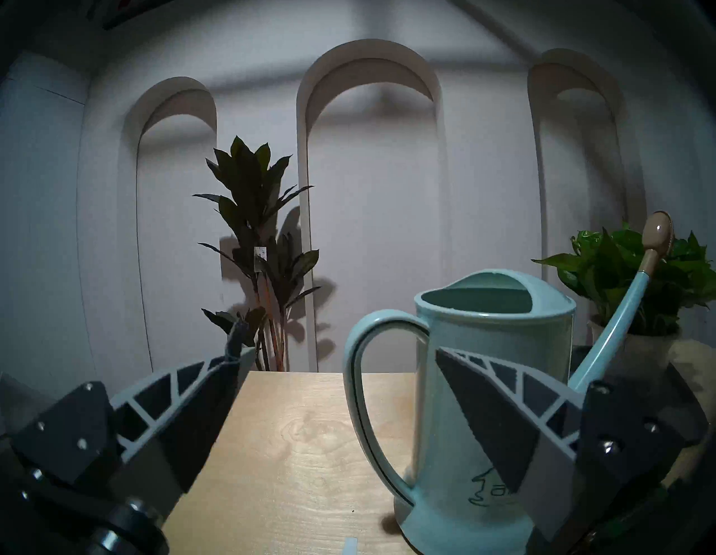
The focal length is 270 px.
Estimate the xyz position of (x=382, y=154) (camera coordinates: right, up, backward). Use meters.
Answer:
(0.175, 0.719, -1.574)

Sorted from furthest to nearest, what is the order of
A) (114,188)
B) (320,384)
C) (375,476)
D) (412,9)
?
(114,188) → (412,9) → (320,384) → (375,476)

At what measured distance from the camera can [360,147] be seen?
5.203 feet

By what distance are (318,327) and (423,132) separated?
4.393 ft

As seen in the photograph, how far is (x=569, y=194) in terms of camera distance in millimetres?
1496

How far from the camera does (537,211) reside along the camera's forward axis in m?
1.35

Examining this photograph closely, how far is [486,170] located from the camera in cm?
136.4

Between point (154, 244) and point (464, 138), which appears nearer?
point (464, 138)

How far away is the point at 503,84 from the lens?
4.291ft

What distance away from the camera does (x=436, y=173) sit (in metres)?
1.55

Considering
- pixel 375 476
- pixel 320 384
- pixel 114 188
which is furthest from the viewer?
pixel 114 188

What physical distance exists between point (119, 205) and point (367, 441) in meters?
2.17

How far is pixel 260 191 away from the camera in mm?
1260

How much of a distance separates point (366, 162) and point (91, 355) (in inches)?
94.56

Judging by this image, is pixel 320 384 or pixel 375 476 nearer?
pixel 375 476

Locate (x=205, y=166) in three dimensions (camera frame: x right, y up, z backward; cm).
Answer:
(-94.8, 70.4, -165.4)

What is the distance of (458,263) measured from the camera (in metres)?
1.43

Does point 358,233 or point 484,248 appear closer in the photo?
point 484,248

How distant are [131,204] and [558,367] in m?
2.33

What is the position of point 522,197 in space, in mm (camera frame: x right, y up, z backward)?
(900, 414, -1353)

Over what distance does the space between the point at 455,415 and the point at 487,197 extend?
4.800ft

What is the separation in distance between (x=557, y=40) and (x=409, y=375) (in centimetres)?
213.0

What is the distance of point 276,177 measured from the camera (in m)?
1.26
